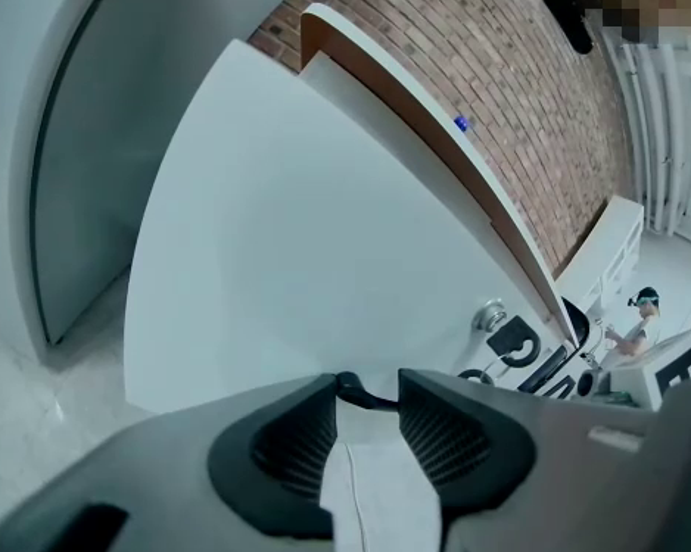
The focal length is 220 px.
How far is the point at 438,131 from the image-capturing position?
18.0 centimetres

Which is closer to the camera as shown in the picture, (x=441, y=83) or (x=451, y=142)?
(x=451, y=142)

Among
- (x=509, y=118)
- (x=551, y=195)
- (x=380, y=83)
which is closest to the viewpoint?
(x=380, y=83)

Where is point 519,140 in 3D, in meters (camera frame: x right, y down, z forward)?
(0.777, -0.613, 0.737)

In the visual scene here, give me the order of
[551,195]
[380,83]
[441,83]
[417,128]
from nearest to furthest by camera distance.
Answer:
1. [380,83]
2. [417,128]
3. [441,83]
4. [551,195]

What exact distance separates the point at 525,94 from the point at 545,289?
0.94m

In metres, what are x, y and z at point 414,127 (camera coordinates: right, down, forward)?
(0.073, -0.162, 0.207)

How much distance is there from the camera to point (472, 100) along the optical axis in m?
0.64

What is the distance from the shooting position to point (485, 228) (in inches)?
11.97

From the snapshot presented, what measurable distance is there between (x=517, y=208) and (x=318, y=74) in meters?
1.18

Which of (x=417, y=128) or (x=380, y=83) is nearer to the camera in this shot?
(x=380, y=83)

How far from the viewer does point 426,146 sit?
226 millimetres

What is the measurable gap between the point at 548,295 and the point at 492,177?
14.42 inches

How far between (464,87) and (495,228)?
722 millimetres

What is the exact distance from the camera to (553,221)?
3.314 ft

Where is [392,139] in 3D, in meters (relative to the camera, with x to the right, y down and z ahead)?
(0.051, -0.152, 0.218)

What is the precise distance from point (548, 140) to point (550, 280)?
1.04 metres

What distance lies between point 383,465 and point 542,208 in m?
1.44

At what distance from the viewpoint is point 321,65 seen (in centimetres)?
16.9

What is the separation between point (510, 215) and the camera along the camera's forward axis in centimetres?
22.3

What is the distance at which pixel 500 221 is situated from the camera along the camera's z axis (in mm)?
268

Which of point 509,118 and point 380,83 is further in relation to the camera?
point 509,118

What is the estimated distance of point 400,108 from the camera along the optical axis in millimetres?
187
